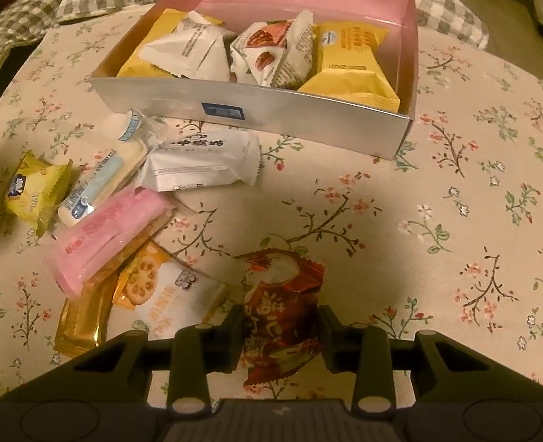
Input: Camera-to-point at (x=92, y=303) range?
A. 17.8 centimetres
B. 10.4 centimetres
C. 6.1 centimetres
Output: A. 17.8 centimetres
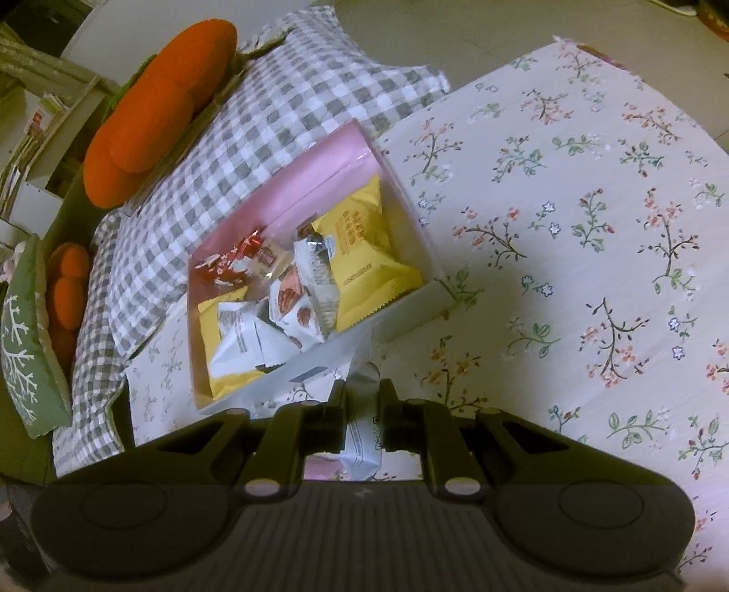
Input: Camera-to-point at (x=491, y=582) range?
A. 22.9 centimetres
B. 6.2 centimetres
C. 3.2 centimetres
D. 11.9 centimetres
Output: C. 3.2 centimetres
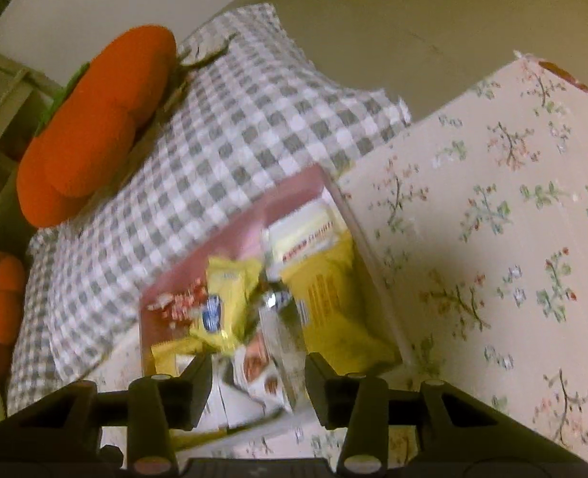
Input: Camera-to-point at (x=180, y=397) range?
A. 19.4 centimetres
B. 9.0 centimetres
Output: B. 9.0 centimetres
